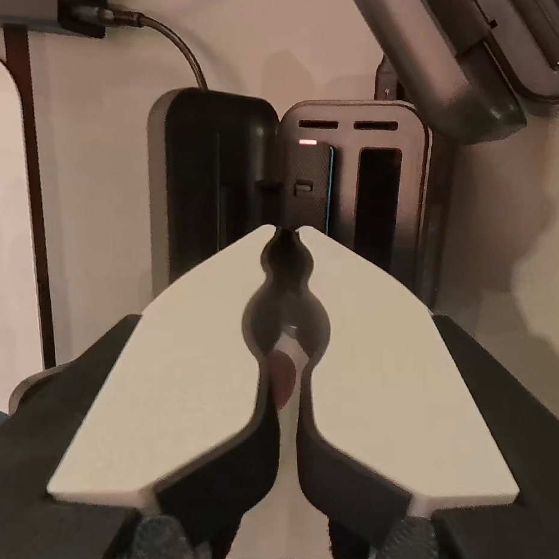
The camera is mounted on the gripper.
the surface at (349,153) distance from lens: 5.5 in
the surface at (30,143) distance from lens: 11.0 in
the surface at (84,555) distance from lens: 2.3 in
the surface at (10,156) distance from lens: 11.0 in
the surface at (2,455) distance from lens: 2.7 in
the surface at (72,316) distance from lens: 11.4 in
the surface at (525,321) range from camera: 6.8 in
